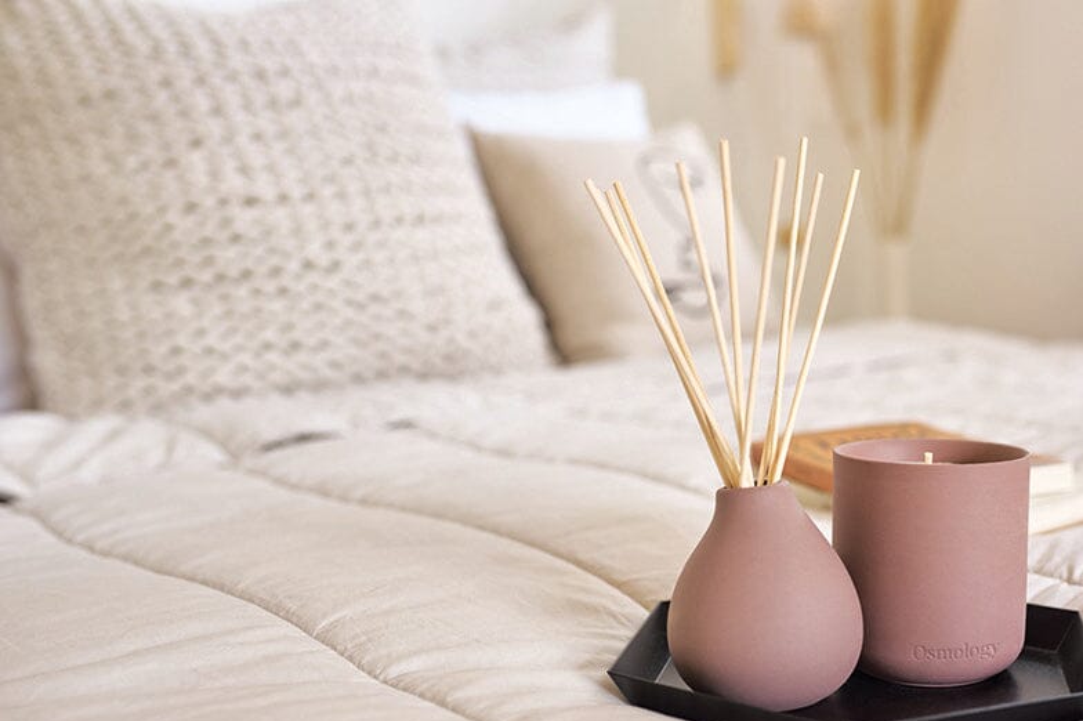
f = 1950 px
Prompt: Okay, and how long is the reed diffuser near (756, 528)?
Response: 0.229m.

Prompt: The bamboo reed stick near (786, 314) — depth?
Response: 0.804m.

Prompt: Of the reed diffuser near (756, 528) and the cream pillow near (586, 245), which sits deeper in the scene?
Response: The cream pillow.

